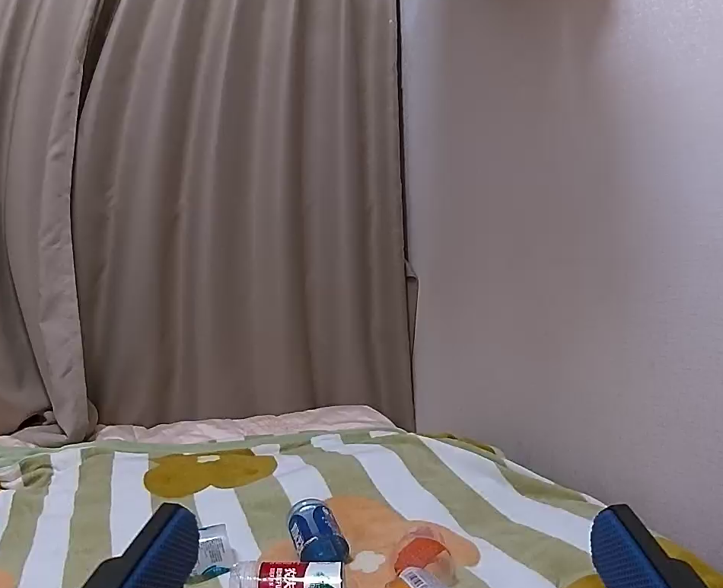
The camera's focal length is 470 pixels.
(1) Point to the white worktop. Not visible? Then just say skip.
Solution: skip
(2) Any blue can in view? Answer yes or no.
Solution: yes
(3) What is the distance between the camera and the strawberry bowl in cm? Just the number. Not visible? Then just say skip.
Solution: skip
